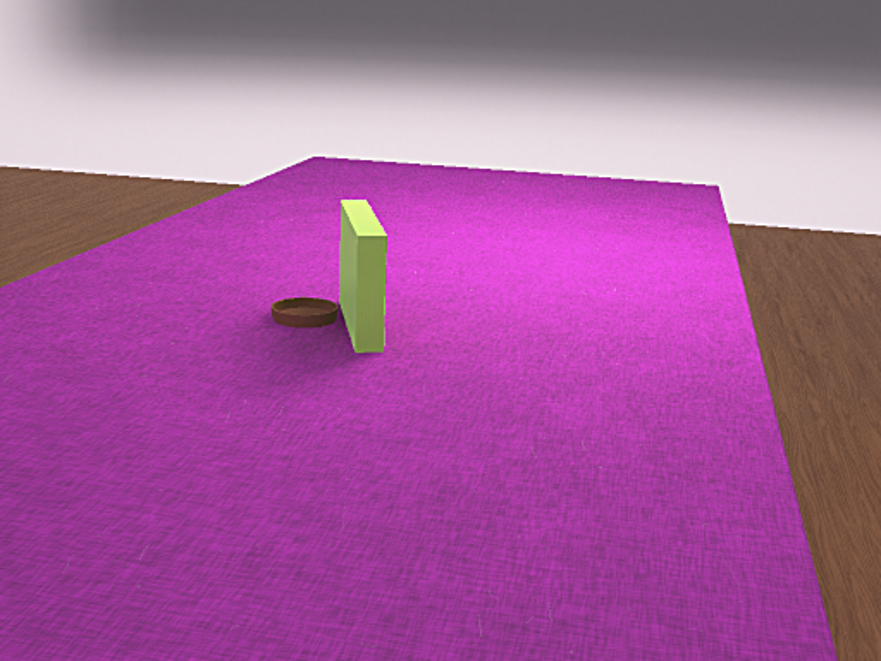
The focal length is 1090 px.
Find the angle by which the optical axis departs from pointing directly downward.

about 73°

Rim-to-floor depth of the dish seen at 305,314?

about 10 millimeters

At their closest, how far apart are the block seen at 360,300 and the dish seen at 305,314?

about 7 millimeters

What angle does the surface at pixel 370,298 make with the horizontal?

about 90°

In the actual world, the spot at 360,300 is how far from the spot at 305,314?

about 124 millimeters

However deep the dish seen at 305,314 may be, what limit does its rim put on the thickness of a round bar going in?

about 59 millimeters

